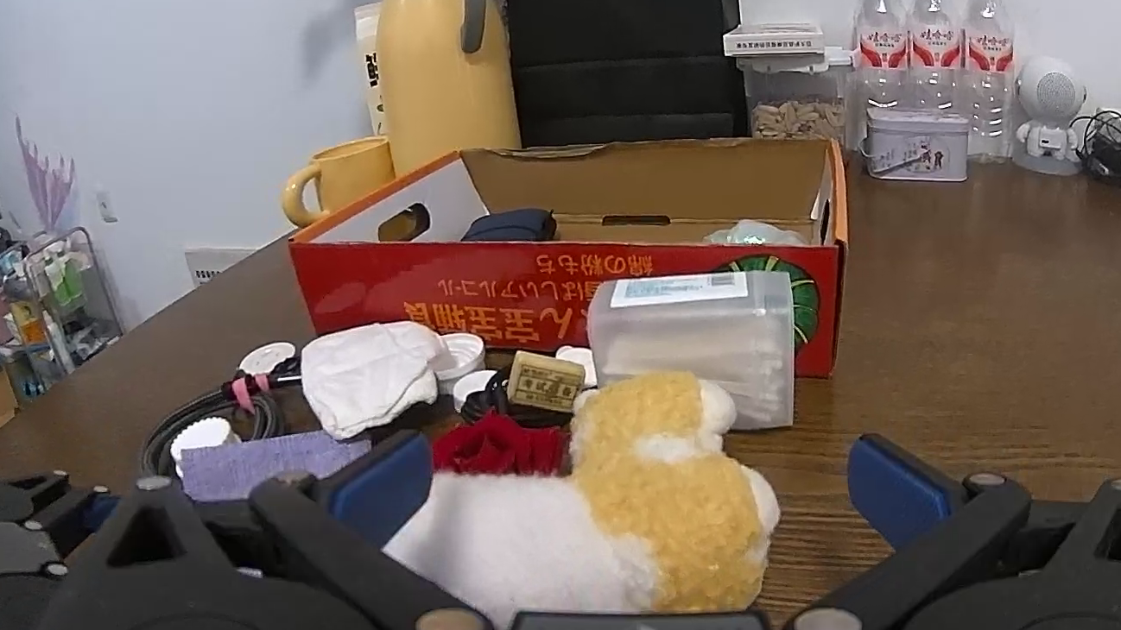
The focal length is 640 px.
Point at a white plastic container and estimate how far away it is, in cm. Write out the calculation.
Pixel: (725, 327)
Edges: (592, 350), (793, 350)
Apparent size = 793 - 592 = 201 px
Actual size ≈ 8.2 cm
Depth = focal length * actual size / apparent size = 640 * 8.2 / 201 = 26.1 cm
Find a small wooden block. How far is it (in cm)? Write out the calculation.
Pixel: (542, 381)
Edges: (509, 374), (581, 390)
Apparent size = sqrt((581 - 509)^2 + (390 - 374)^2) = 74 px
Actual size ≈ 3.3 cm
Depth = focal length * actual size / apparent size = 640 * 3.3 / 74 = 28.5 cm
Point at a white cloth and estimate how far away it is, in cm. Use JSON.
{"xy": [360, 378], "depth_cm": 29.8}
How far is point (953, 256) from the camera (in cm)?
42.7
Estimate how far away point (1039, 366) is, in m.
0.291
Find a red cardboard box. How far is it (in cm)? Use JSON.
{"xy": [633, 211], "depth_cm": 53.5}
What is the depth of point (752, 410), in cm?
26.5
